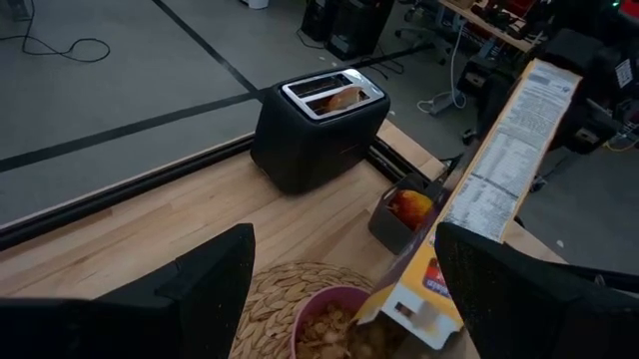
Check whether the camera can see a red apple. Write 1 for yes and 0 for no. 1
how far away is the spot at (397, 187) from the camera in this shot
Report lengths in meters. 0.637
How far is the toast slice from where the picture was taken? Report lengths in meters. 0.571
